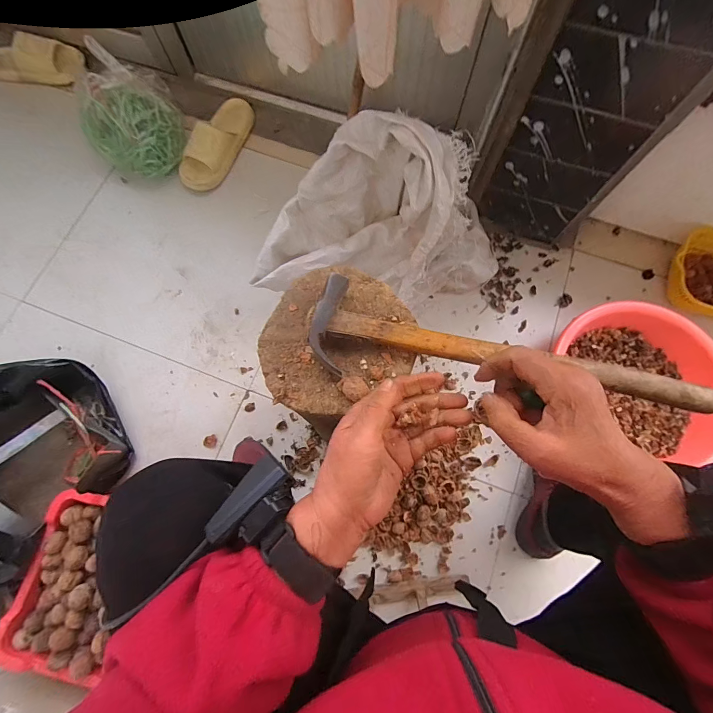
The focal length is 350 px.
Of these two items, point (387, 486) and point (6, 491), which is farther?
point (6, 491)

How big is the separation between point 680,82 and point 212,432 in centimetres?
97.1

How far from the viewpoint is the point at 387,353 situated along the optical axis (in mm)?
339

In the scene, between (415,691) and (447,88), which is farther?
(447,88)

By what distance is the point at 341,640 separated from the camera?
1.045ft

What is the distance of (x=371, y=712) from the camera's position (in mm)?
187

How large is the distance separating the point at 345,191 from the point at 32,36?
46.19 inches

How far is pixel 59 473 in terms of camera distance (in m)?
0.713

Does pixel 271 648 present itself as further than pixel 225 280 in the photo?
No

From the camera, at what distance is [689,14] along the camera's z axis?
41.7 centimetres

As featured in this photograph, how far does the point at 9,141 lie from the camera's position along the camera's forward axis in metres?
0.971

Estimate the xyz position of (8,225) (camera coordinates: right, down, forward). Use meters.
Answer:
(-0.887, -0.335, 0.890)

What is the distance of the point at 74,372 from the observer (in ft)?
2.349

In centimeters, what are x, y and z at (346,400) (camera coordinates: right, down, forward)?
(-1.0, 4.1, 32.8)

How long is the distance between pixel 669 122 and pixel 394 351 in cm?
60.0

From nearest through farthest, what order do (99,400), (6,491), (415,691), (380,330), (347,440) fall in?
(415,691) → (347,440) → (380,330) → (6,491) → (99,400)

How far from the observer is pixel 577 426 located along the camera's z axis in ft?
0.760

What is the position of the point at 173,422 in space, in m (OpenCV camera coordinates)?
(-0.402, 0.144, 0.765)

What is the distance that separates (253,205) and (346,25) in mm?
545

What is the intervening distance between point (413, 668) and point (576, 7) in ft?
2.384

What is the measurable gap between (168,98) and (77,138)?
310 millimetres

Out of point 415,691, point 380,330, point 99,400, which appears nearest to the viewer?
point 415,691

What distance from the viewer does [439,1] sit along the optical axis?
41.7 cm
